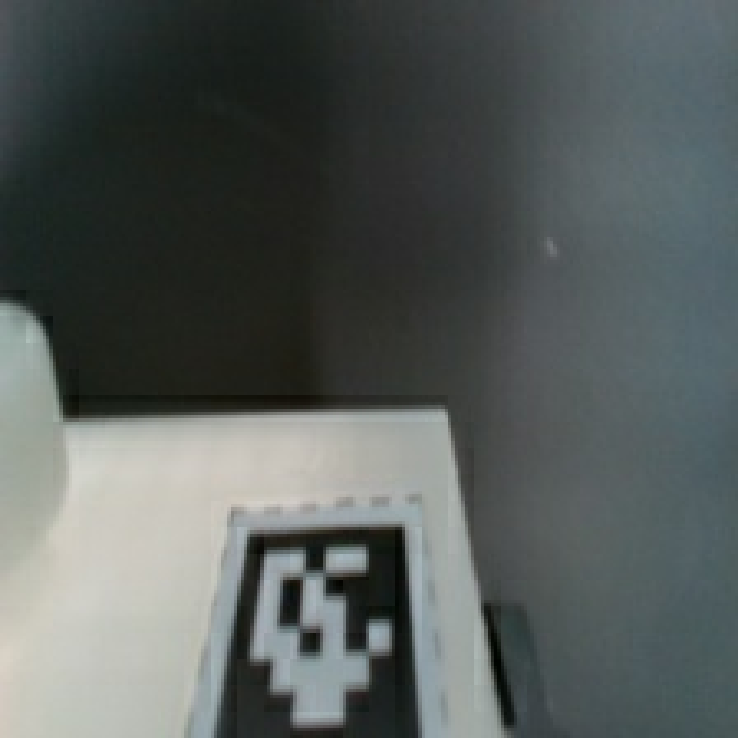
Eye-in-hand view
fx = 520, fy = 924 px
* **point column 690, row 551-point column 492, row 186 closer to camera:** Point column 492, row 186.
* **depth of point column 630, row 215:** 11.0 cm.
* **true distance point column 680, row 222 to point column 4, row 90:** 13.8 cm.
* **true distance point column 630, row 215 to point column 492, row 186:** 3.0 cm.
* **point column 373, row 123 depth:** 10.5 cm.
